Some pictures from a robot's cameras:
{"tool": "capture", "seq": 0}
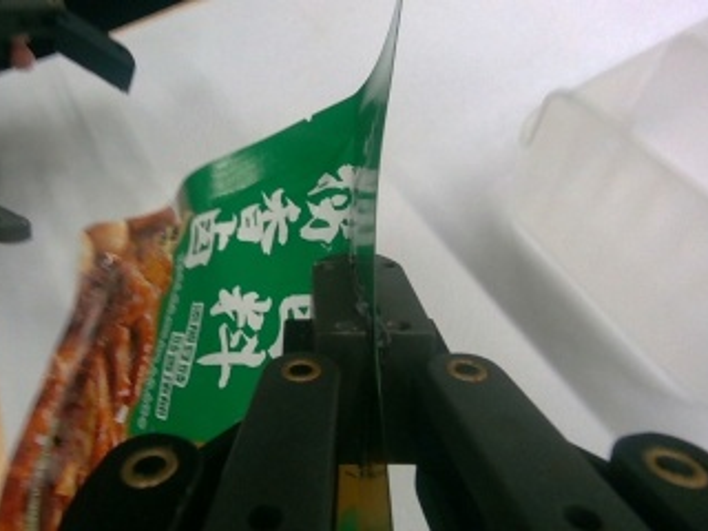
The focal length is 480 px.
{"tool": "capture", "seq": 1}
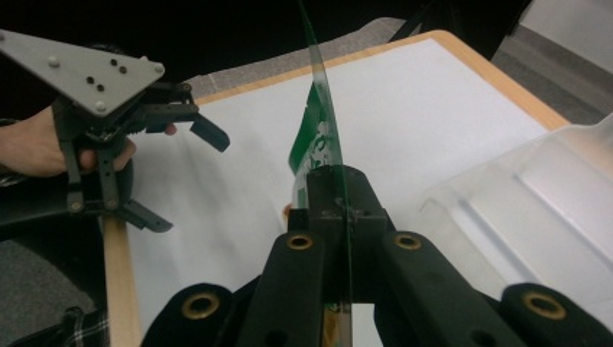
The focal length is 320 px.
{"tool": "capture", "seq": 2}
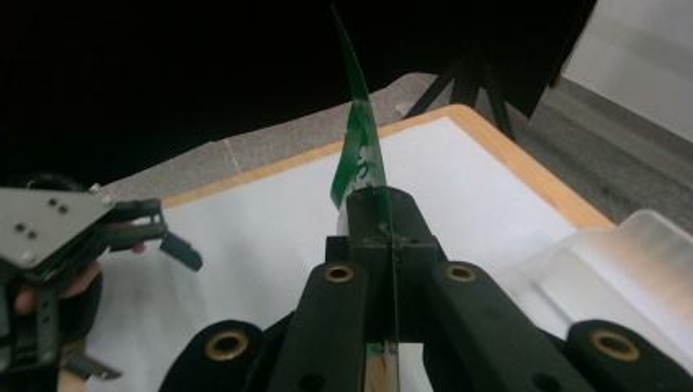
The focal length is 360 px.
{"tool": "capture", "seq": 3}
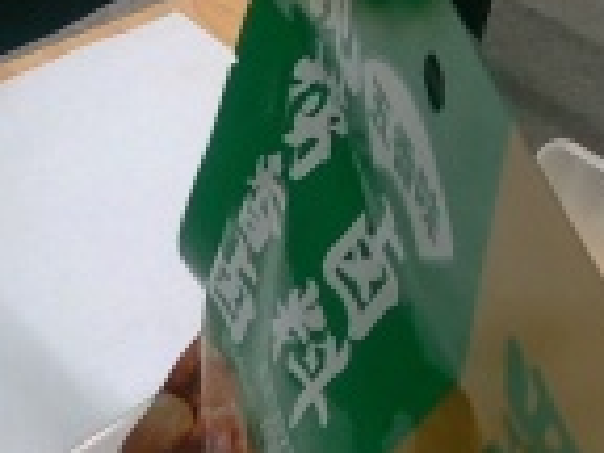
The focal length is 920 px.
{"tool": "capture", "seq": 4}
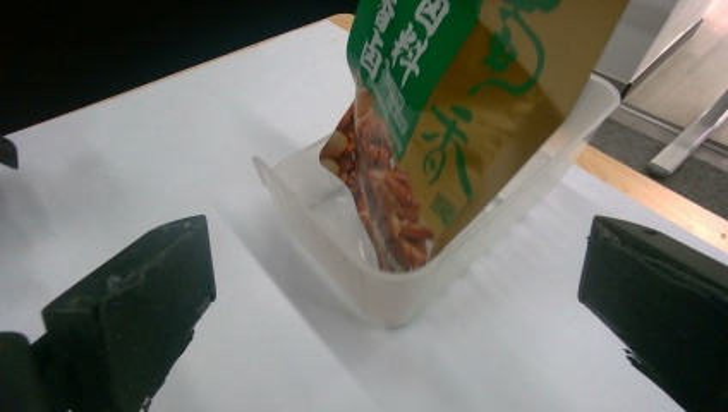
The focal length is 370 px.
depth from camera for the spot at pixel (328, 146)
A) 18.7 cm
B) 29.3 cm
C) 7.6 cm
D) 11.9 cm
B
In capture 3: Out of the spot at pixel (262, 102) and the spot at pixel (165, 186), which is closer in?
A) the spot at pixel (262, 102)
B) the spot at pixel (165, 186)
A
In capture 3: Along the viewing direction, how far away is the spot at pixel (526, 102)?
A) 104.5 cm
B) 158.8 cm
B
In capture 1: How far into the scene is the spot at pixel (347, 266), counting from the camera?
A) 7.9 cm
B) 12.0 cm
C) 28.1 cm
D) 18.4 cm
A
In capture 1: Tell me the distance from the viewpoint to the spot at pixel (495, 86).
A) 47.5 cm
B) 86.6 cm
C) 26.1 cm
A
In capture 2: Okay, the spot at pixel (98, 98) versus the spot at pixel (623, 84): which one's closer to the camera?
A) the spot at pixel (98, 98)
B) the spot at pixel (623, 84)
A
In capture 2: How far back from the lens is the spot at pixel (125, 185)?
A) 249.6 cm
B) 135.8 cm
B
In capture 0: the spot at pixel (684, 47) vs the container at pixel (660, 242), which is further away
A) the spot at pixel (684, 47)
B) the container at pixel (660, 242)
A
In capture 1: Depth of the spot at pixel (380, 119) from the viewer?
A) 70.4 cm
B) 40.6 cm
B
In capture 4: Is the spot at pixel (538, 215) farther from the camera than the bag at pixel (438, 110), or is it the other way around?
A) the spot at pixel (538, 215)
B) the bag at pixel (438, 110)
A
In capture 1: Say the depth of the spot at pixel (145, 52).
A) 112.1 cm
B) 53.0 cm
A
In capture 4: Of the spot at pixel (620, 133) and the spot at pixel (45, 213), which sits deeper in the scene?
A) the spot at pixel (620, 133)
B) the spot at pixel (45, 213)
A
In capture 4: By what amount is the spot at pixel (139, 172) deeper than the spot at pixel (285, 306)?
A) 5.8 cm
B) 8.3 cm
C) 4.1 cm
B
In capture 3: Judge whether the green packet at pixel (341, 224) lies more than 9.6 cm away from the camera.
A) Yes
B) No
A
